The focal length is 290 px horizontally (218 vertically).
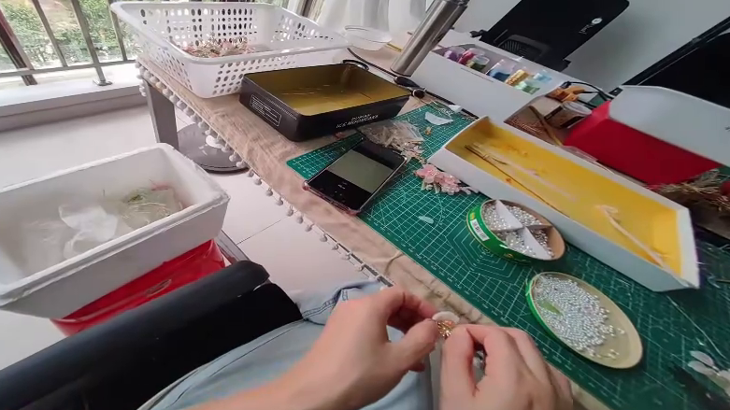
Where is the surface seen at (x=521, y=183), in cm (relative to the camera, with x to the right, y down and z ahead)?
(23.1, -5.0, 53.7)

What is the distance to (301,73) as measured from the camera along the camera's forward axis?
1.740 feet

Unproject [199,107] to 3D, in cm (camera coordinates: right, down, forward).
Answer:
(-24.7, -19.4, 38.3)

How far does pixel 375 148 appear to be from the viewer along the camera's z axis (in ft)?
1.486

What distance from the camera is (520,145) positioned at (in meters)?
0.615

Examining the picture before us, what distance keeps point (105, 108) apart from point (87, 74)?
0.779ft

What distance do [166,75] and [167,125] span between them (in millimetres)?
225

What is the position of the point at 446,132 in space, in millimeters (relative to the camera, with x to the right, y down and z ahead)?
(143, -177, 576)

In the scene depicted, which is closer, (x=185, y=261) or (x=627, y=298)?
(x=627, y=298)

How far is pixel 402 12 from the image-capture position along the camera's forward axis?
170.0 cm

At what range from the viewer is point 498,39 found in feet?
6.090

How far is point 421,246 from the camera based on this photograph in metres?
0.370

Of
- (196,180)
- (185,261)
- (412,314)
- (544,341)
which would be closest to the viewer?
(412,314)

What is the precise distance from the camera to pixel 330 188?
0.367 m

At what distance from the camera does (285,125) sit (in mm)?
372

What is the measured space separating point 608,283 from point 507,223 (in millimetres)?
139

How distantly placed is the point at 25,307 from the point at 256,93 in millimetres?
492

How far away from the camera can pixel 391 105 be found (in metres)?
0.515

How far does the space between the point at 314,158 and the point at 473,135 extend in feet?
1.093

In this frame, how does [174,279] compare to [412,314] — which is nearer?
[412,314]

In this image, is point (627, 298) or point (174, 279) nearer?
point (627, 298)

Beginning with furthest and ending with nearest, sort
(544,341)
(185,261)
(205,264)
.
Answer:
(205,264) > (185,261) > (544,341)

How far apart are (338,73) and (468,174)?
0.379 meters
